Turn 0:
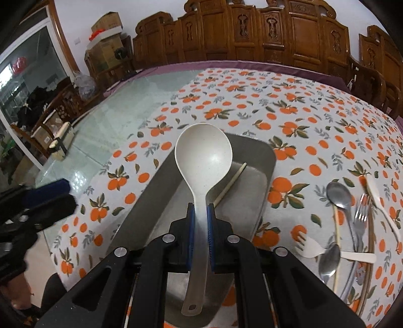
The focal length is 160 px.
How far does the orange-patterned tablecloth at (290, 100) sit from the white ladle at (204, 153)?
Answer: 12.1 in
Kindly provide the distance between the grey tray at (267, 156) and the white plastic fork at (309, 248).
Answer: 4.9 in
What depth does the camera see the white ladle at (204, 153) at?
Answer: 5.9 in
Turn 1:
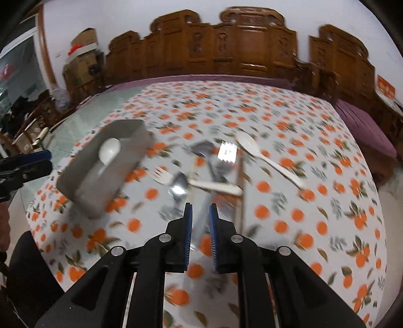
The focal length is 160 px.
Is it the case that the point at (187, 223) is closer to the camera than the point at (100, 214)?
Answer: Yes
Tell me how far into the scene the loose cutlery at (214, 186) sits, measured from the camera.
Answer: 8.9 in
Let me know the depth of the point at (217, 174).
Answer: 9.7 in
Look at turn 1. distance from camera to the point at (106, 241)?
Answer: 7.1 in
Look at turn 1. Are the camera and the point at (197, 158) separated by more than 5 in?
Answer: Yes
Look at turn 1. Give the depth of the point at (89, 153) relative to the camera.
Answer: 11.0 in
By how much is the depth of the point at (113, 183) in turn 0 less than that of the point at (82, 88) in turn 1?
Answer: 39.1 in
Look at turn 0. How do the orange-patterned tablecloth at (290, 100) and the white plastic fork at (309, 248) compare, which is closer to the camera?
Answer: The white plastic fork
